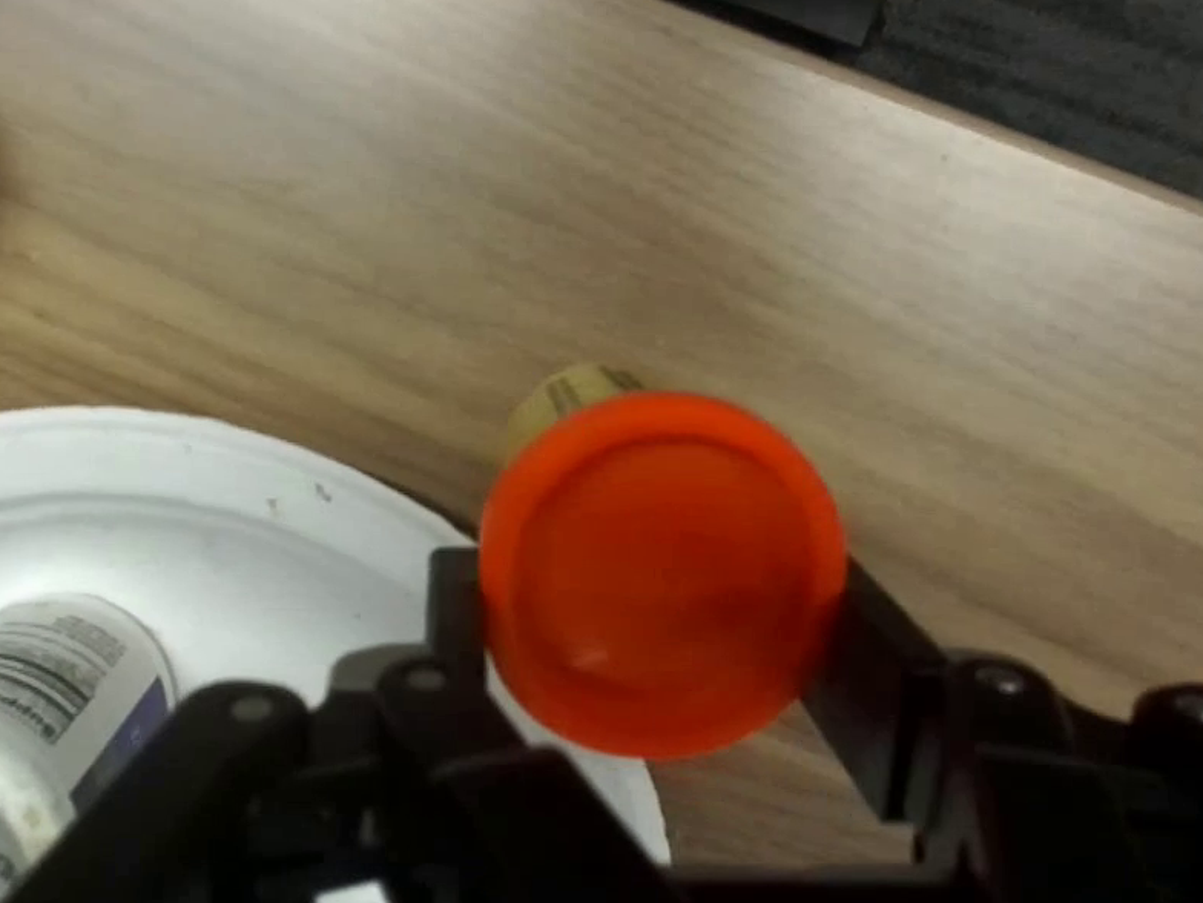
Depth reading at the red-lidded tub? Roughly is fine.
15 cm
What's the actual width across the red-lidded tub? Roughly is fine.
5 cm
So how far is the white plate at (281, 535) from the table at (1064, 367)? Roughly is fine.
15 cm
